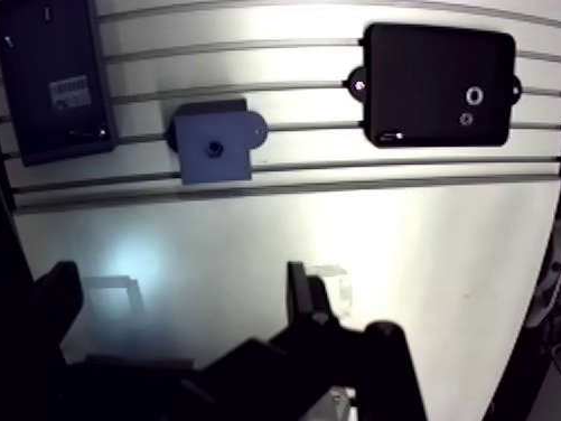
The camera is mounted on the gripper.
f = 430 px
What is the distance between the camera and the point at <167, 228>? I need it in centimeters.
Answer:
52.9
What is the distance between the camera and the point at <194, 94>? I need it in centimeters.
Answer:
47.9
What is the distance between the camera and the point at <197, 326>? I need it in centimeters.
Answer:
60.0
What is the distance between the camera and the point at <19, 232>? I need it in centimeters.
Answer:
51.0
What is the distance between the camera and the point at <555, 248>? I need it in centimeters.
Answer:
59.6
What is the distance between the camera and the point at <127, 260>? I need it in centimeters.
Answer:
54.3
